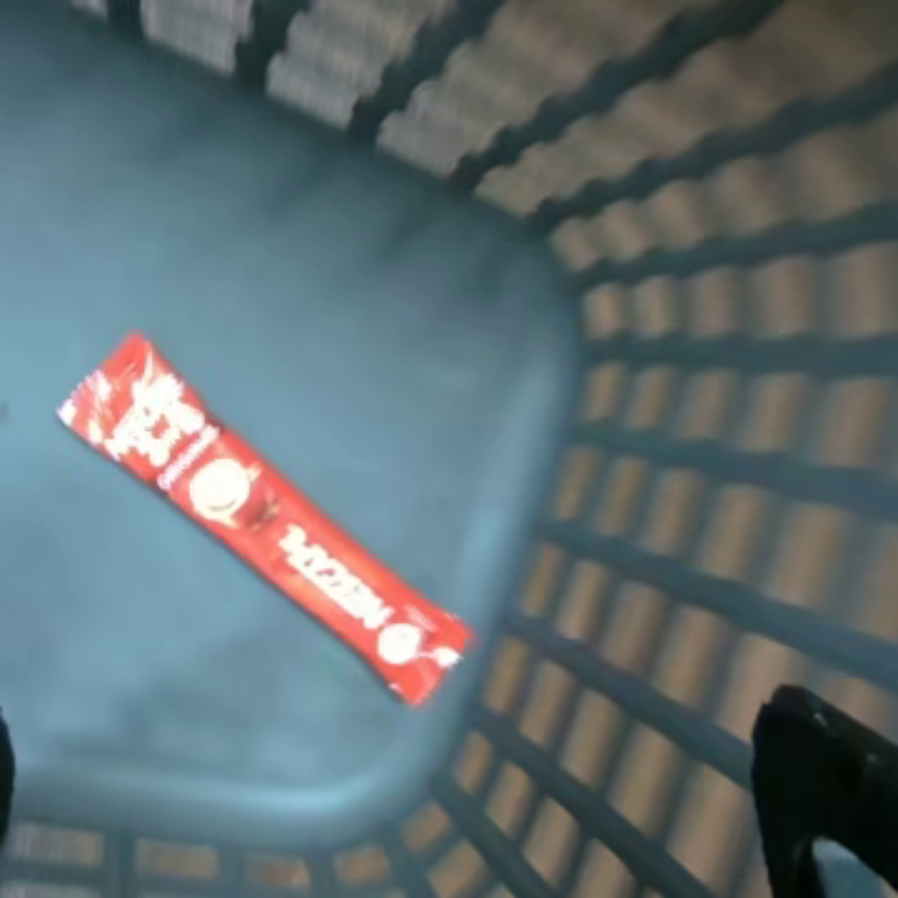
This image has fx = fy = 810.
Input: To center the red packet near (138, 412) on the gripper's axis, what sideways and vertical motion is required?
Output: Left by 7.6 cm, then down by 2.8 cm
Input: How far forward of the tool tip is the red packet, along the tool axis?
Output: About 16.0 cm
